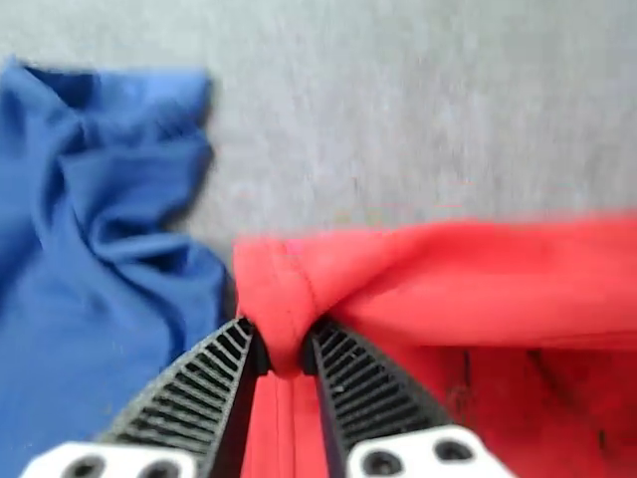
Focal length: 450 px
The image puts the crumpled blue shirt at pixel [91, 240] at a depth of 208mm.
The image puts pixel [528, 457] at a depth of 167mm.
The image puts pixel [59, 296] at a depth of 224mm.
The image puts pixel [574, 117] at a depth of 220mm.
